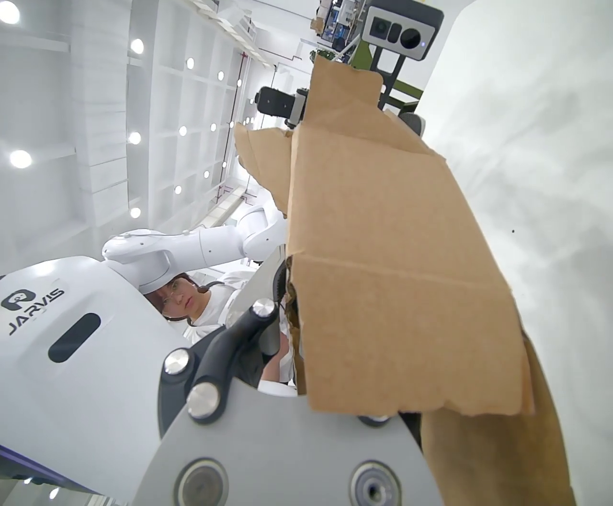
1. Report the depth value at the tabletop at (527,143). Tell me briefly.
The depth of the tabletop at (527,143) is 0.23 meters.
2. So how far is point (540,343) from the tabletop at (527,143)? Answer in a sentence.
The vector from point (540,343) to the tabletop at (527,143) has a length of 0.21 meters.
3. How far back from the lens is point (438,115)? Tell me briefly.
Point (438,115) has a depth from the camera of 0.41 meters.
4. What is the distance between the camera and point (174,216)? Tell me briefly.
The camera's distance to point (174,216) comes out to 5.69 meters.
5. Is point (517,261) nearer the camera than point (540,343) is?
No.
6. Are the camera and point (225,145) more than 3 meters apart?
Yes.
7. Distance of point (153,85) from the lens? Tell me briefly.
From the lens, point (153,85) is about 3.87 meters away.
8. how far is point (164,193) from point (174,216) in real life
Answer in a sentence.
A string stretched from point (174,216) to point (164,193) would measure 0.71 meters.
